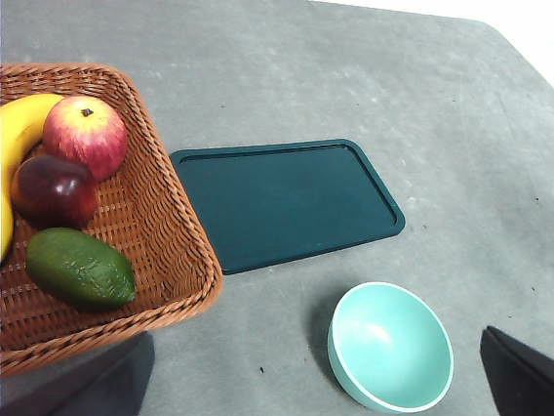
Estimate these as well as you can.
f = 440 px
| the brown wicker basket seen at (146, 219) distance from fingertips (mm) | 336 |
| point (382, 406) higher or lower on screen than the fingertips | lower |
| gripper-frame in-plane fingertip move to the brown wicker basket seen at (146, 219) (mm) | left: 162 / down: 60 |
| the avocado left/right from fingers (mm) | left: 182 |
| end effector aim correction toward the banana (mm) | left: 266 / up: 31 |
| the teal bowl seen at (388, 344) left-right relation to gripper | right |
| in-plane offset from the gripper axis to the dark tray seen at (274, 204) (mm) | left: 53 / down: 75 |
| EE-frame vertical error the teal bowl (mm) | down: 190 |
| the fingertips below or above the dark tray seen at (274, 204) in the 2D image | below |
